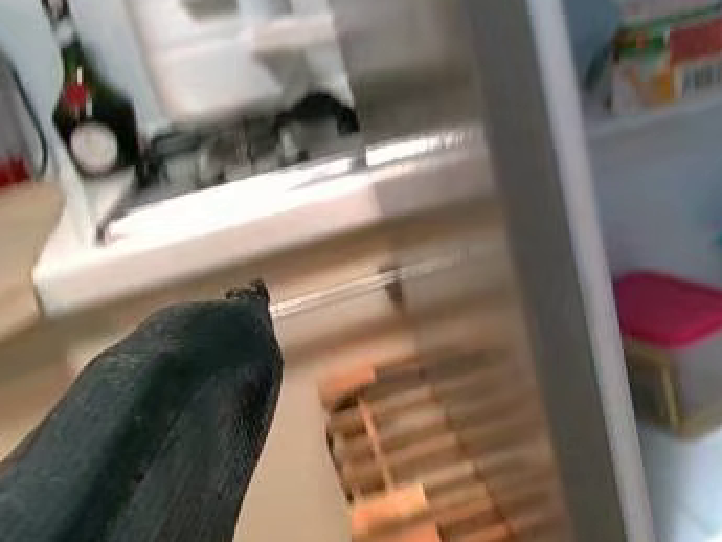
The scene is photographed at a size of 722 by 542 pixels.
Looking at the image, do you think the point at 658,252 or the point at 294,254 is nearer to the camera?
the point at 658,252

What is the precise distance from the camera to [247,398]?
0.092 m

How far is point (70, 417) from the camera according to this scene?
0.072 meters

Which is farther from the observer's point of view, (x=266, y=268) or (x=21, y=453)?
(x=266, y=268)

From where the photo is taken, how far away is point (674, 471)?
1.469ft

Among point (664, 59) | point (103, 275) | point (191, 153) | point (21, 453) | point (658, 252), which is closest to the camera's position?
point (21, 453)

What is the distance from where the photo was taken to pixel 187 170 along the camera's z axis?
0.953m

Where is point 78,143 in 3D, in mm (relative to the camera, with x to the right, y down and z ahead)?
(-309, -142, 991)

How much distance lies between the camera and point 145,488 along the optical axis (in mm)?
69

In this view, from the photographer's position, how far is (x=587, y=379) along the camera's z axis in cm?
33.8

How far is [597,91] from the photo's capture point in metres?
0.434

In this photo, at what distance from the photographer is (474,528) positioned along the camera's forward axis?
53.7 centimetres

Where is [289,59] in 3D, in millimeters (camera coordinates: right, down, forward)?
(-73, -224, 918)

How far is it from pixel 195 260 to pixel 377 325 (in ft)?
0.574

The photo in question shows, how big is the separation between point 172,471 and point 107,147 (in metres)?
0.967

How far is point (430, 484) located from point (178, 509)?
0.550m

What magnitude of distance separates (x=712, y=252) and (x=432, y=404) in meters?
0.272

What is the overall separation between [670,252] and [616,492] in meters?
0.232

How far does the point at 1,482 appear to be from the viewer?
0.067 meters

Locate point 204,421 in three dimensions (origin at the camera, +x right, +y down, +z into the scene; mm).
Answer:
(-14, 14, 80)

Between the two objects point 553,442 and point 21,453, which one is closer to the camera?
point 21,453

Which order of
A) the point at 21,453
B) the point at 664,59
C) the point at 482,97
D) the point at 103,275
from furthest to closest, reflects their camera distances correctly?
the point at 103,275 > the point at 664,59 > the point at 482,97 > the point at 21,453
